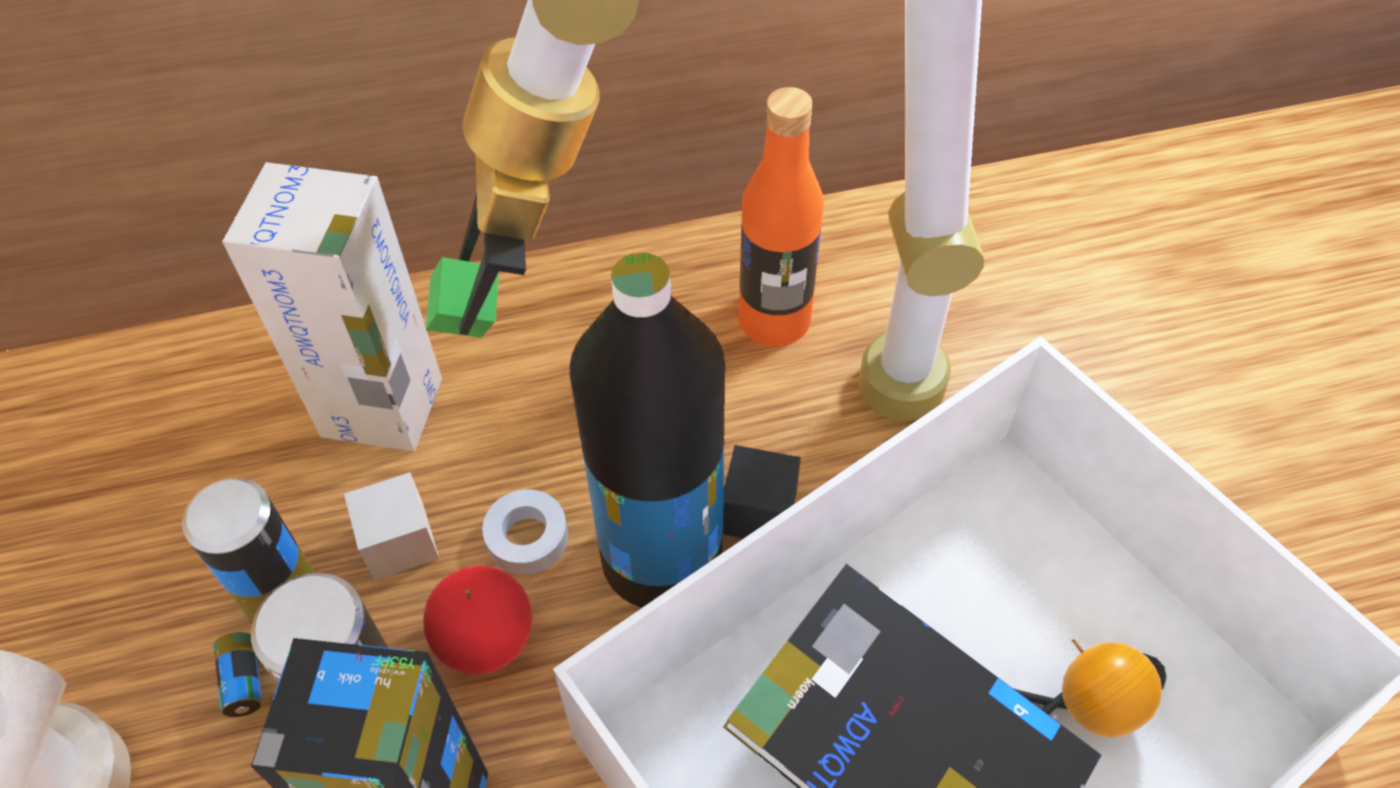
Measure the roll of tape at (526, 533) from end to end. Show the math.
True size ~ 6.4 cm
Endpoints: (512, 492), (539, 571)
Apparent size = sqrt((539 - 512)**2 + (571 - 492)**2) = 83 px
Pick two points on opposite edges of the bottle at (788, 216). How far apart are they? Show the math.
True size ~ 5.7 cm
Endpoints: (742, 214), (821, 218)
Apparent size = sqrt((821 - 742)**2 + (218 - 214)**2) = 79 px
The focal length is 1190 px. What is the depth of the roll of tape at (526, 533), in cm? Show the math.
Depth = focal length * true size / apparent size = 1190 * 6.4 / 83 = 91.8 cm
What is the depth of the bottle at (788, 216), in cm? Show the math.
Depth = focal length * true size / apparent size = 1190 * 5.7 / 79 = 85.9 cm
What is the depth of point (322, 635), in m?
0.695
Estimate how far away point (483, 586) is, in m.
0.775
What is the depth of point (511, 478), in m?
0.897
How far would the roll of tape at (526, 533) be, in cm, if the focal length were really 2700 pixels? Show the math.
Depth = focal length * true size / apparent size = 2700 * 6.4 / 83 = 208.2 cm
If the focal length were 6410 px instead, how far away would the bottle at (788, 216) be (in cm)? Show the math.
Depth = focal length * true size / apparent size = 6410 * 5.7 / 79 = 462.5 cm
